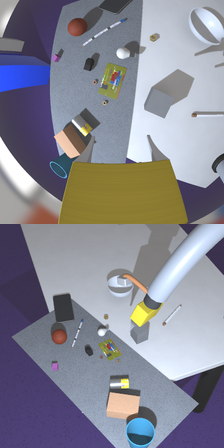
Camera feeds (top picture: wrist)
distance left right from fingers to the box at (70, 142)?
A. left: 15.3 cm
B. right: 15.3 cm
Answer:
A
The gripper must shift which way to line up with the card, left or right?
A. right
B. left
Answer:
B
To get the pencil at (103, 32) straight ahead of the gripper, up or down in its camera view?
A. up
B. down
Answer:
A
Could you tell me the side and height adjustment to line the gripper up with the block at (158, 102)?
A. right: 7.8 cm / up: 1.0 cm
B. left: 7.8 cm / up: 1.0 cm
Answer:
A
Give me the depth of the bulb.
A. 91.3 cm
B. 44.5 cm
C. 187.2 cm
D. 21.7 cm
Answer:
D
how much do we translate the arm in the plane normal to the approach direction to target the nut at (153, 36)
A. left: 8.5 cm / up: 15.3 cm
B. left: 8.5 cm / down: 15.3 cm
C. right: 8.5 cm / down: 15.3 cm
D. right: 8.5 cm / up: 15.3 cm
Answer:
D
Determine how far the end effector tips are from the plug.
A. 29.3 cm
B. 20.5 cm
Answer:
B
